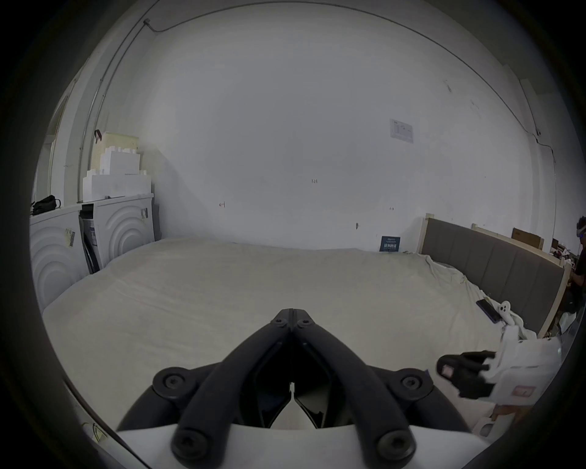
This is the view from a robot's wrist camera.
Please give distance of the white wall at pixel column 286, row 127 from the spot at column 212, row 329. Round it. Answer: 120 centimeters
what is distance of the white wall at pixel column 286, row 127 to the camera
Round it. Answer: 104 centimeters
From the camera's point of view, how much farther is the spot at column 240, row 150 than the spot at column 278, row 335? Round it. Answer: 100 centimeters
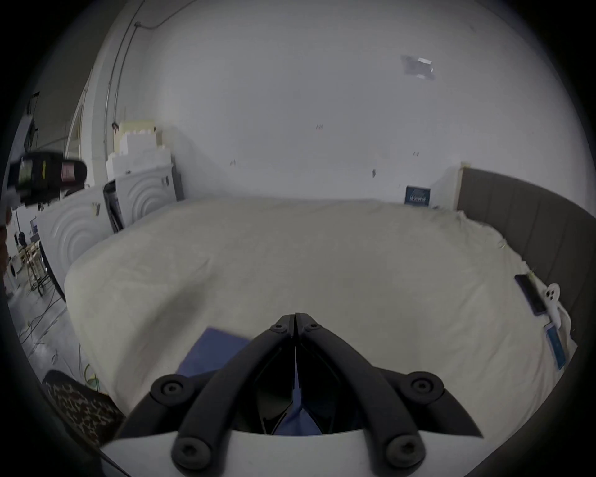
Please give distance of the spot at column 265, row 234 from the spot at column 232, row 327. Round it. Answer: 35 centimeters
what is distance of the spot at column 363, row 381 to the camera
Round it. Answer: 5 centimeters
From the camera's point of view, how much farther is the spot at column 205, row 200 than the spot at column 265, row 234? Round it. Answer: 54 centimeters
